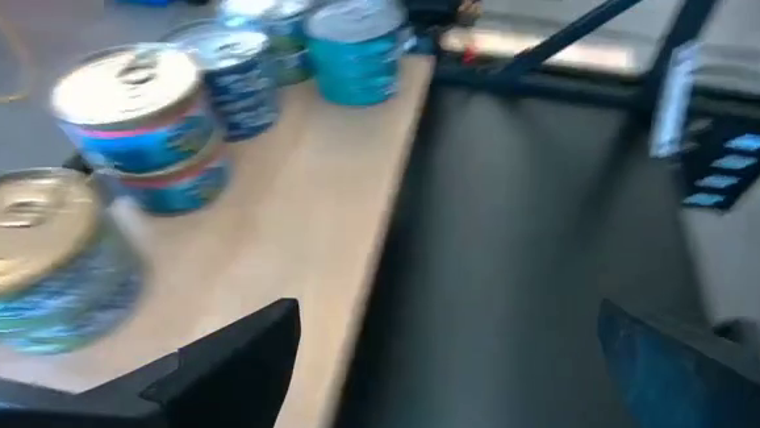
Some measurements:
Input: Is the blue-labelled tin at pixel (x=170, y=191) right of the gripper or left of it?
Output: Left
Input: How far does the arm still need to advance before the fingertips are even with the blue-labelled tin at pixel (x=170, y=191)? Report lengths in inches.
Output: 7.4 in
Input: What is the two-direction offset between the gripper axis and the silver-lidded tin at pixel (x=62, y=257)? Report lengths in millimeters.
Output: Left by 180 mm, then down by 22 mm
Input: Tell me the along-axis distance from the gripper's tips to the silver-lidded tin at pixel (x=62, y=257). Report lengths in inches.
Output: 3.6 in
